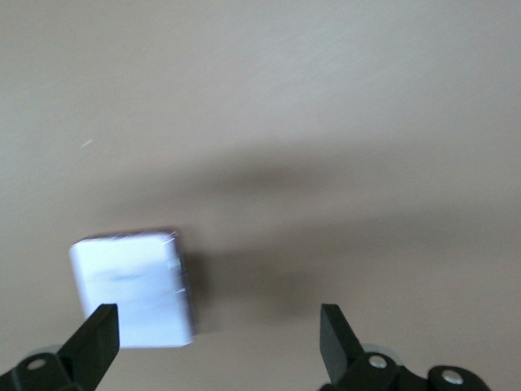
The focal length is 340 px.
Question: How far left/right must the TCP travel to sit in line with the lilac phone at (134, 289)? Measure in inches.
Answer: left: 2.6

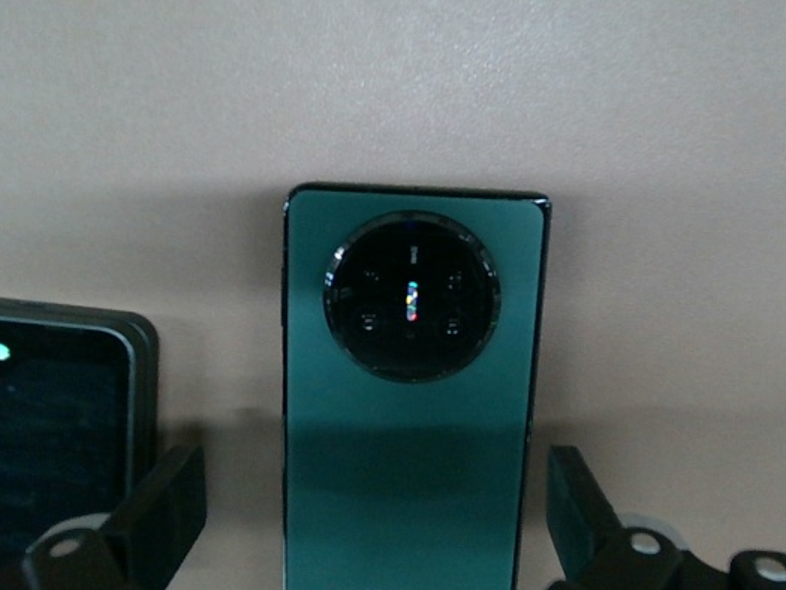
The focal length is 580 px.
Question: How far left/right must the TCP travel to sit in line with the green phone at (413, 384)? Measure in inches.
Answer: right: 0.4

